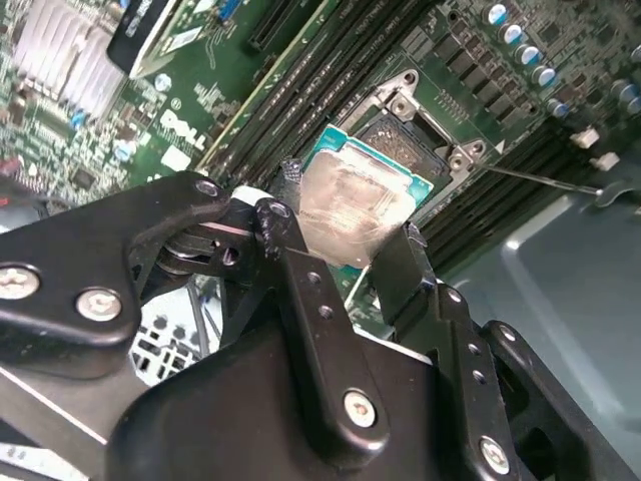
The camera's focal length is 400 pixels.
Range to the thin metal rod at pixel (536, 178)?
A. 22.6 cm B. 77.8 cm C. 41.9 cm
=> A
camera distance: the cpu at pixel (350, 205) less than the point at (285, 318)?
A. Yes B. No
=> B
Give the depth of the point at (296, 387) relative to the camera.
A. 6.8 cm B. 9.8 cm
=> A
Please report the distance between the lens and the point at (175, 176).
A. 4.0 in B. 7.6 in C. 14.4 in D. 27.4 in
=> A
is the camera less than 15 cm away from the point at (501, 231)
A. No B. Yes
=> A
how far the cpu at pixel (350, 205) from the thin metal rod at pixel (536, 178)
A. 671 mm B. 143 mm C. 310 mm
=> B
